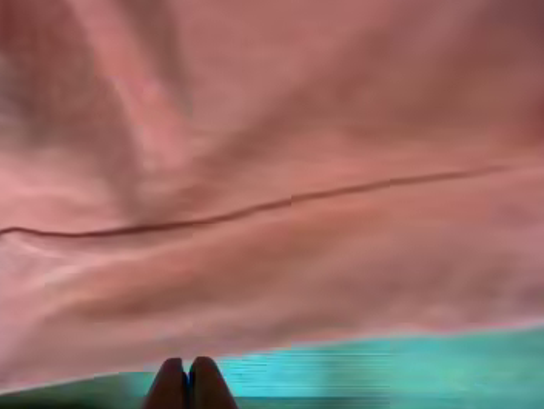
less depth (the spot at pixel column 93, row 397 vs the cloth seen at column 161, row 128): cloth seen at column 161, row 128
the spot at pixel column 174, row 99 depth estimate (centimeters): 11.3
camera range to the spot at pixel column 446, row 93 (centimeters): 12.8
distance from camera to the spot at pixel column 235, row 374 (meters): 0.203
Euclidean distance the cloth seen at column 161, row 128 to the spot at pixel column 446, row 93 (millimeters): 69
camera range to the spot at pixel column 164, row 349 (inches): 7.1
